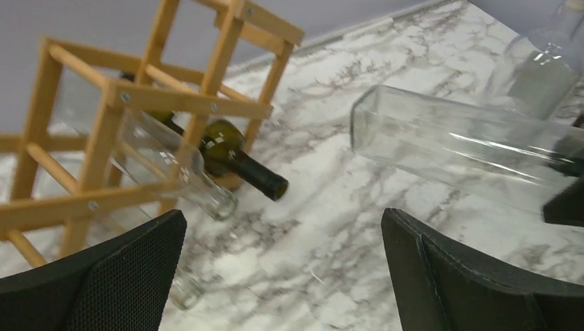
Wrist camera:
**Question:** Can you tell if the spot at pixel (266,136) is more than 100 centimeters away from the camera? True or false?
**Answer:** false

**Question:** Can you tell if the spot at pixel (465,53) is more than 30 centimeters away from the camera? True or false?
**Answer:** true

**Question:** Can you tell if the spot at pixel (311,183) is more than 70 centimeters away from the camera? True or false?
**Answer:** false

